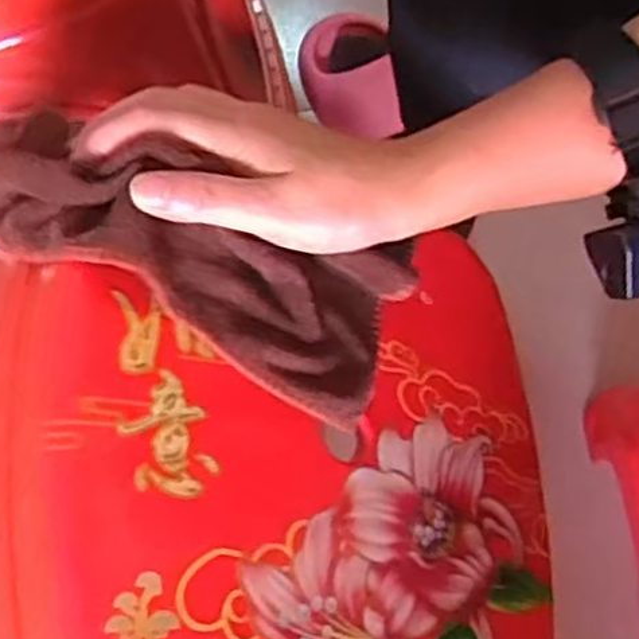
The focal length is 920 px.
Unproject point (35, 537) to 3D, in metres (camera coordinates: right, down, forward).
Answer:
(-0.096, 0.074, 0.318)

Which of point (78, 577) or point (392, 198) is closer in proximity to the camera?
point (78, 577)

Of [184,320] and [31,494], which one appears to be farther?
[184,320]

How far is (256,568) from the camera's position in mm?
356

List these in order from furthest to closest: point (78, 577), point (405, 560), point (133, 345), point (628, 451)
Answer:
point (628, 451) → point (405, 560) → point (133, 345) → point (78, 577)

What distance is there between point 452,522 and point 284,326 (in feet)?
0.40

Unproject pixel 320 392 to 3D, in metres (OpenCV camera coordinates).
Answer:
(0.001, 0.031, 0.400)

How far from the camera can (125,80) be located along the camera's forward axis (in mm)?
590

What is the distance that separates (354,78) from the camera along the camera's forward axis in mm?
828

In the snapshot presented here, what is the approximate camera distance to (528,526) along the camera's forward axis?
1.497ft

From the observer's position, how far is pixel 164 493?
34.2 centimetres

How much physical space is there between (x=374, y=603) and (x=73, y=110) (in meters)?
0.36

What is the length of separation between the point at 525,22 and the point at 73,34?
25.2cm

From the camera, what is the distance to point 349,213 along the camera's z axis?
1.173 feet

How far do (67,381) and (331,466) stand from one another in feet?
0.40

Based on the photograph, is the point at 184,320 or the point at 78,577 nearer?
the point at 78,577

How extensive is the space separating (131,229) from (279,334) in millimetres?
82

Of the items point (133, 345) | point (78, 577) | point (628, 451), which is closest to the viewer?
point (78, 577)

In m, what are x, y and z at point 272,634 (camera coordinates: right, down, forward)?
(-0.018, 0.119, 0.350)

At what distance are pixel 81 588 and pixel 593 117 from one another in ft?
0.85

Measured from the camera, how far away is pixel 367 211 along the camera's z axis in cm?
36.0

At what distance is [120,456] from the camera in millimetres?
338

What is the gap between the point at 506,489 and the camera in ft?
1.50
